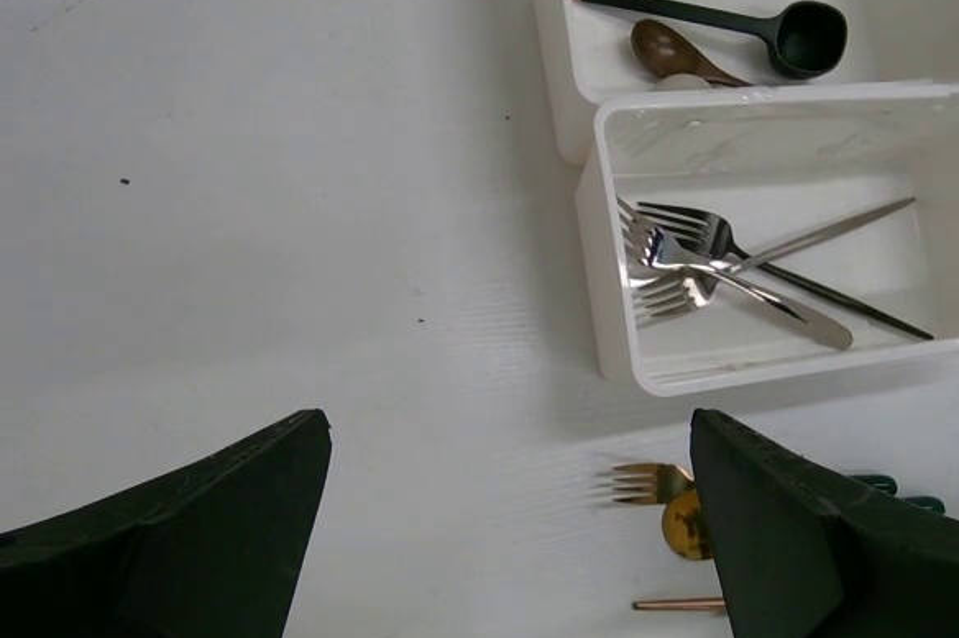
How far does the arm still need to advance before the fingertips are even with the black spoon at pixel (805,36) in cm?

About 34.0 centimeters.

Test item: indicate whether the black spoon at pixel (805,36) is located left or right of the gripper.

My answer: right.

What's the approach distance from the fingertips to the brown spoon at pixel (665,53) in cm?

Close to 31.4 centimeters.

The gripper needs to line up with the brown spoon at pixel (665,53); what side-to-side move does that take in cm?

Probably 9.1 centimeters right.

